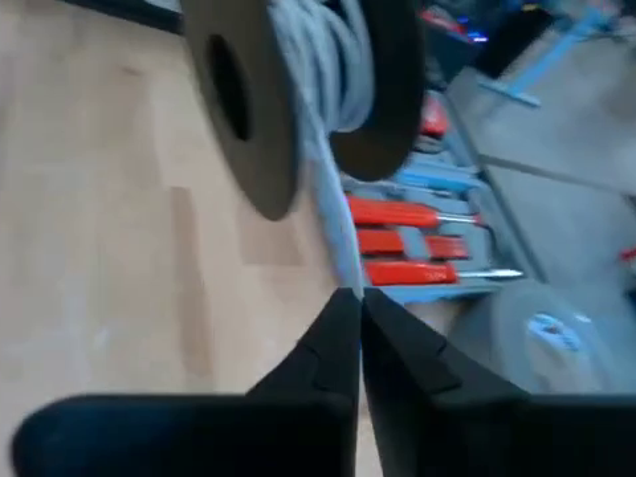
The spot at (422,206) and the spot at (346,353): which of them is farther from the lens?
The spot at (422,206).

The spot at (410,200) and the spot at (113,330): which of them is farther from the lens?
The spot at (410,200).

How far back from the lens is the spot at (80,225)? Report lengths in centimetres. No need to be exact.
24 centimeters.

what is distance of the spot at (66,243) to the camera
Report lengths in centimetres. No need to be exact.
23 centimeters.

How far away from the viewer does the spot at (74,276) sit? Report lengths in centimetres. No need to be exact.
22 centimeters.

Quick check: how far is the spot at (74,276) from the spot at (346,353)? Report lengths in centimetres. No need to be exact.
20 centimeters.

